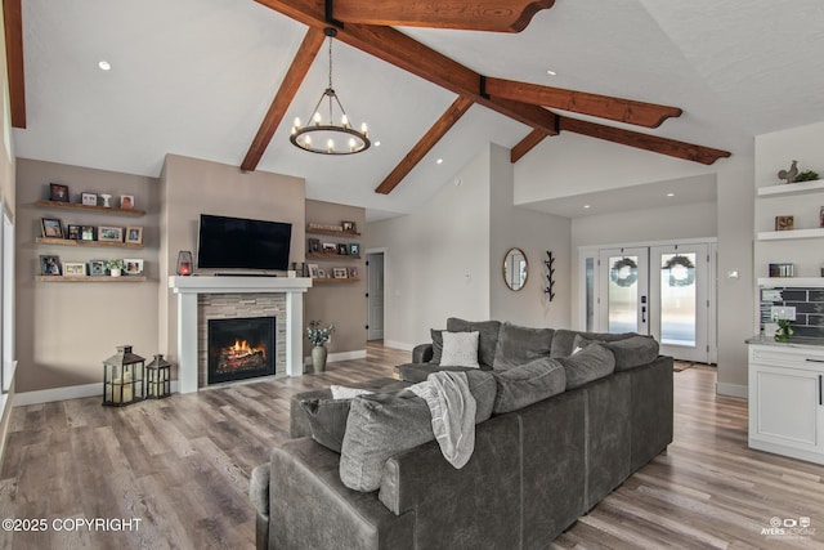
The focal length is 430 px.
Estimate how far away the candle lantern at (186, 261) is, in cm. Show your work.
Endpoints: (185, 250), (185, 276)
Real span ~ 31.9 cm
Span in the image = 276 - 250 = 26 px
Distance from the camera = focal length * real span / span in the image = 430 * 31.9 / 26 = 527.6 cm
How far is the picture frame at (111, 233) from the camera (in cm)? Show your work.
Endpoints: (97, 233), (123, 234)
Real span ~ 32.8 cm
Span in the image = sqrt((123 - 97)**2 + (234 - 233)**2) = 26 px
Distance from the camera = focal length * real span / span in the image = 430 * 32.8 / 26 = 542.5 cm
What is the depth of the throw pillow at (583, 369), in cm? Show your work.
Endpoints: (565, 372), (613, 354)
Real span ~ 33.6 cm
Span in the image = sqrt((613 - 565)**2 + (372 - 354)**2) = 51 px
Distance from the camera = focal length * real span / span in the image = 430 * 33.6 / 51 = 283.3 cm
